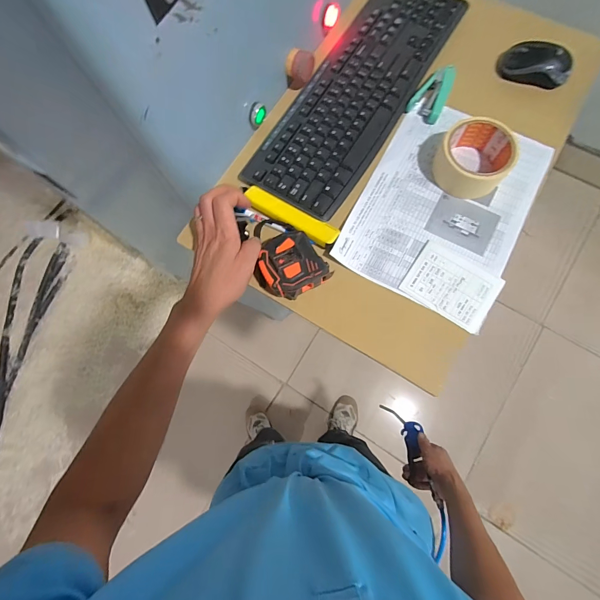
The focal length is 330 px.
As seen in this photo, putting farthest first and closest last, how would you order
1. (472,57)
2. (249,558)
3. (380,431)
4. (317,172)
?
(380,431) → (472,57) → (317,172) → (249,558)

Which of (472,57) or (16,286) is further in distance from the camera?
(16,286)

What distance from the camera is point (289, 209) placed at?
44.9cm

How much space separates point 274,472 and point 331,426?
0.871 metres

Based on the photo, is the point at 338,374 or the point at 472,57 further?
the point at 338,374

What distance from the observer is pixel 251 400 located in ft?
4.739

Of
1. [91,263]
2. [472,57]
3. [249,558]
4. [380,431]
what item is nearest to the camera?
[249,558]

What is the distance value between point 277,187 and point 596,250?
172.4 centimetres

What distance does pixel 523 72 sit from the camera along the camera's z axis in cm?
49.1

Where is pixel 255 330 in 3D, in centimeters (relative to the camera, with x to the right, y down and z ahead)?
(-19.6, 13.1, 145.5)

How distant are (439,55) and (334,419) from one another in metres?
1.209

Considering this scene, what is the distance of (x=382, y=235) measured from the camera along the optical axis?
44.9 centimetres

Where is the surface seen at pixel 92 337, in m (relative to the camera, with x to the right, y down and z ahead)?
(-0.957, 0.174, 1.540)

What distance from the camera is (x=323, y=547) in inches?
11.03

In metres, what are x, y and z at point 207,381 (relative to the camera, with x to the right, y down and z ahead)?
(-0.393, 0.350, 1.426)

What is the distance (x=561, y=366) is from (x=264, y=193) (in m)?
1.531

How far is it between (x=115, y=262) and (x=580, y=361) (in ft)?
6.770

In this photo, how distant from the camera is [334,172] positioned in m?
0.454

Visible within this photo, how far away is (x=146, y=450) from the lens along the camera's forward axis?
0.380m

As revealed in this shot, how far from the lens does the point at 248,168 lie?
0.465 metres

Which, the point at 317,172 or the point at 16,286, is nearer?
the point at 317,172

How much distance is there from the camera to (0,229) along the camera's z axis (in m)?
1.690

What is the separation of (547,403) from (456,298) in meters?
1.412
